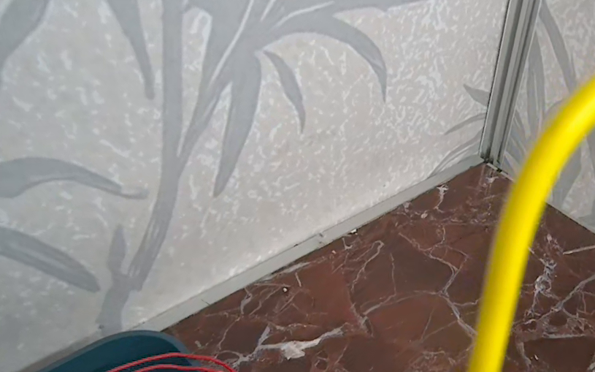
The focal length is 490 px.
Q: What is the distance between the camera and the spot at <335, 107>? No need to be exact.
A: Around 0.61 metres.
Q: At what distance from the camera does the spot at <176, 14> appear? No need to be exact.
A: That's 0.47 metres.
Q: depth from camera for the spot at <553, 296>
No need to be exact.
A: Roughly 0.53 metres from the viewpoint.
Q: Depth reading at the spot at <179, 205>? No need to be exact.
A: 0.55 metres.
